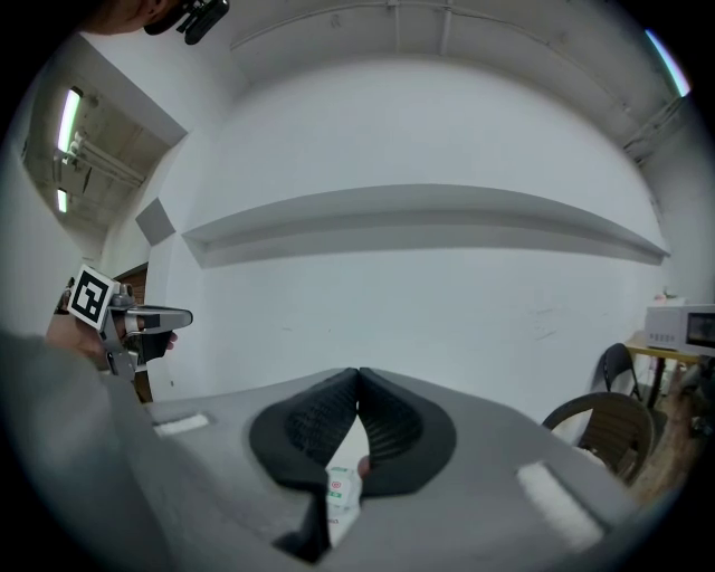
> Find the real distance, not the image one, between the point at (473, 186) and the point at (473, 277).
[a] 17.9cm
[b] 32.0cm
b
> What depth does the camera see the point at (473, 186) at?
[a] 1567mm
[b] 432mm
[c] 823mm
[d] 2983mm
b
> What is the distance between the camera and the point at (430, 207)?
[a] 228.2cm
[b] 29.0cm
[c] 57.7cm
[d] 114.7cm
c
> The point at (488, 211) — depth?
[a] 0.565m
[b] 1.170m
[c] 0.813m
a
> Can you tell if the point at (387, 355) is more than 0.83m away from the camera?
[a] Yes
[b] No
b
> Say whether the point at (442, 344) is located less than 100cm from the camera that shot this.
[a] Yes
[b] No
a
